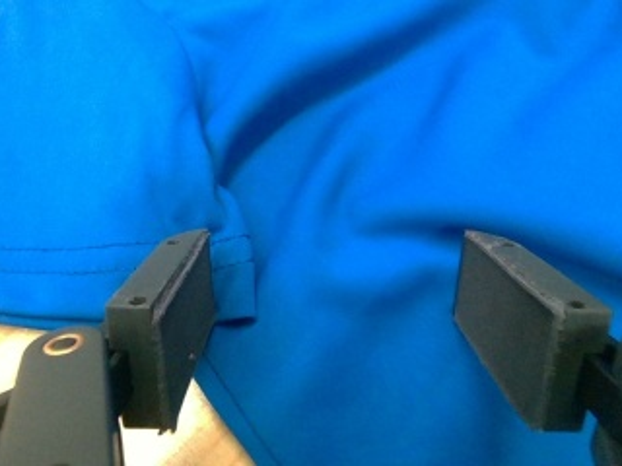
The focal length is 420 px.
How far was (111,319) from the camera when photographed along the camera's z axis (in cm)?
6.3

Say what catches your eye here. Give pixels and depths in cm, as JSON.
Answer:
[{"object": "sleeve hem", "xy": [53, 247], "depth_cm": 10.2}]

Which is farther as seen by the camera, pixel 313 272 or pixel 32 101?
pixel 32 101

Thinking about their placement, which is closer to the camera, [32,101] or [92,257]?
[92,257]

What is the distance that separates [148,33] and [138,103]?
0.035 metres

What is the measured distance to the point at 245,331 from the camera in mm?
95

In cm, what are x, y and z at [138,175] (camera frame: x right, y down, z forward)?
(-4.7, -1.6, 11.3)

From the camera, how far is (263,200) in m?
0.115

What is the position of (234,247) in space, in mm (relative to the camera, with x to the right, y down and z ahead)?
(-19, 4, 102)

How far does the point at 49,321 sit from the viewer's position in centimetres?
9.4

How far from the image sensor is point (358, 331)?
0.095 meters

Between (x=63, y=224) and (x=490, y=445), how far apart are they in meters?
0.113

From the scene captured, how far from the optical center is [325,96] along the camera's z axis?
5.27 inches

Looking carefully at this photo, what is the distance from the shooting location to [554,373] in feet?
0.216

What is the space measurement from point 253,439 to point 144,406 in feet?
0.109

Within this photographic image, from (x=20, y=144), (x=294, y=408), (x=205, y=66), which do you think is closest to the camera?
(x=294, y=408)

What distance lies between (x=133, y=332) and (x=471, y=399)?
0.229 feet

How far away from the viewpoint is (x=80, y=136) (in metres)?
0.123
